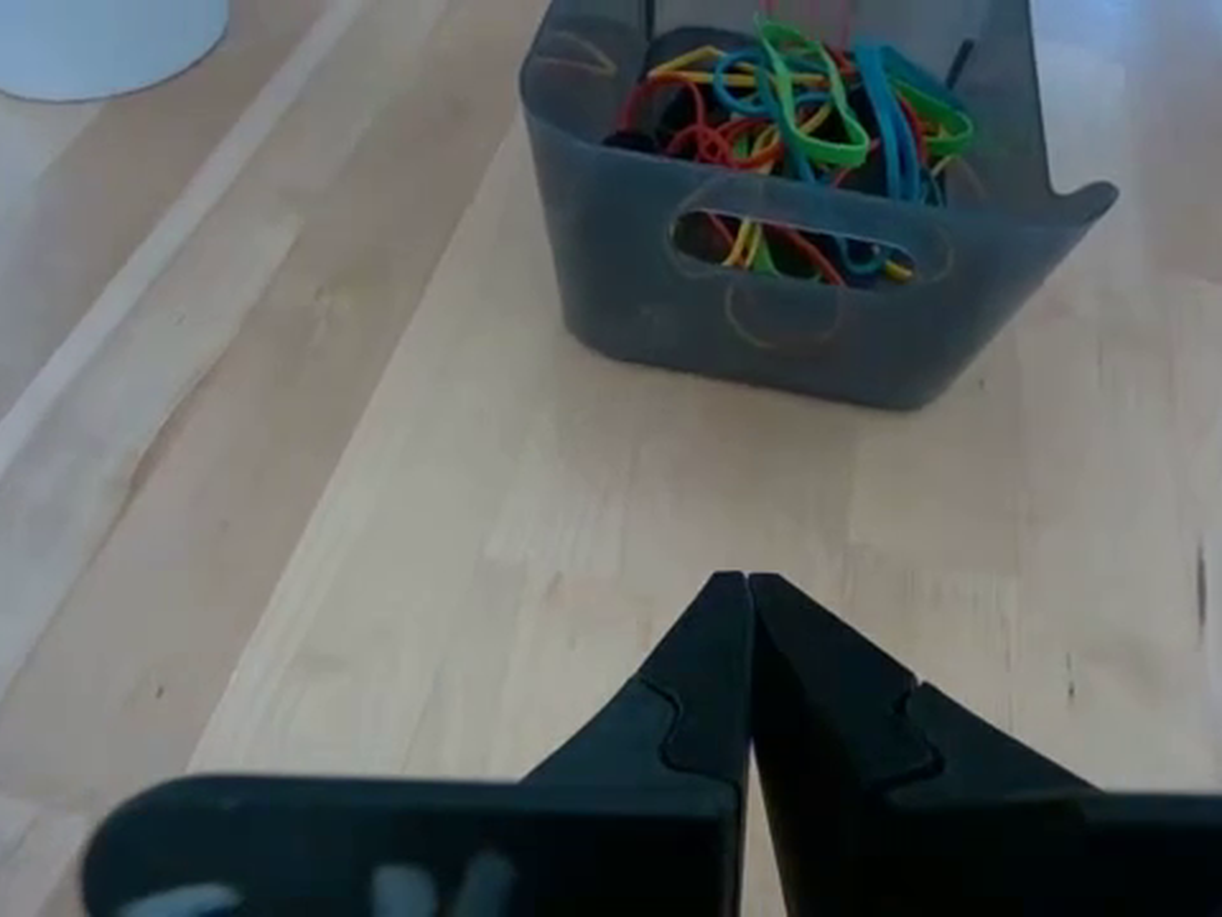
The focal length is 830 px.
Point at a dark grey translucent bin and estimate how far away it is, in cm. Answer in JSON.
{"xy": [877, 345], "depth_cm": 21.9}
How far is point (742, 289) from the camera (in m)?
0.21
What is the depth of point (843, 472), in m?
0.23
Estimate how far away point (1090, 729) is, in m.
0.20
